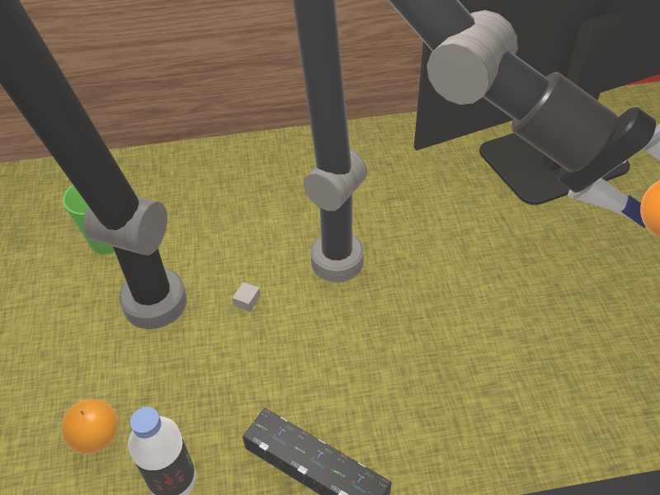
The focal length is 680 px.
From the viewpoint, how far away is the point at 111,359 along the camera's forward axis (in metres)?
0.955

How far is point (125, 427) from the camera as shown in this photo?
885mm

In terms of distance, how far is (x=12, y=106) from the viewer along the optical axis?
1357mm

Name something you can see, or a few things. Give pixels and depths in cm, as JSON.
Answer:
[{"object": "block", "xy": [246, 296], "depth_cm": 99.9}, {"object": "bottle", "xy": [160, 454], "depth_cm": 73.7}, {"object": "box", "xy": [310, 459], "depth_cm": 81.4}]

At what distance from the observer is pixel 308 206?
3.762ft

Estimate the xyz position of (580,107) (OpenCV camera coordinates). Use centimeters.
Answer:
(22.6, -12.6, 61.7)

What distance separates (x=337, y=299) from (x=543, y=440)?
0.343 m

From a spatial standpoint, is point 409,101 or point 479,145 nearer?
point 479,145

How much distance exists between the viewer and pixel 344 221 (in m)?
0.962

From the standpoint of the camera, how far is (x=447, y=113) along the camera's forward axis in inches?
39.86

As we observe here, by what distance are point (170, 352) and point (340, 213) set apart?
0.309 metres

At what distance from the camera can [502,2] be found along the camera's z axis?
909 mm

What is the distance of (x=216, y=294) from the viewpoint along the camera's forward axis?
1.027 metres

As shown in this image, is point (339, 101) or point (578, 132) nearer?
point (578, 132)

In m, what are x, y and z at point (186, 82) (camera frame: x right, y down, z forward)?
(-0.290, -0.334, 1.385)

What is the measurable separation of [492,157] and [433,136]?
21.3 cm

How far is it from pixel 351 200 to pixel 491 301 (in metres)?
0.260

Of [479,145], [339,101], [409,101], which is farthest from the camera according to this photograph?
[409,101]
